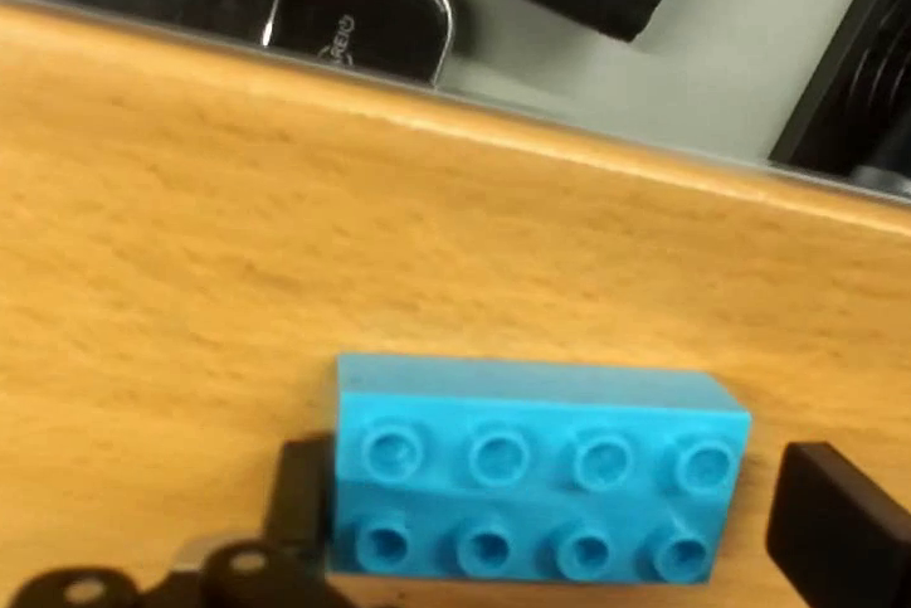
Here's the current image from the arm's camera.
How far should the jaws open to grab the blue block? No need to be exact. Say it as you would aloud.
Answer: thirty-nine millimetres
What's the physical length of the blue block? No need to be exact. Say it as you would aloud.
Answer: sixty-seven millimetres
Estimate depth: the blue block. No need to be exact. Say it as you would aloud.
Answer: one hundred fifty-five millimetres
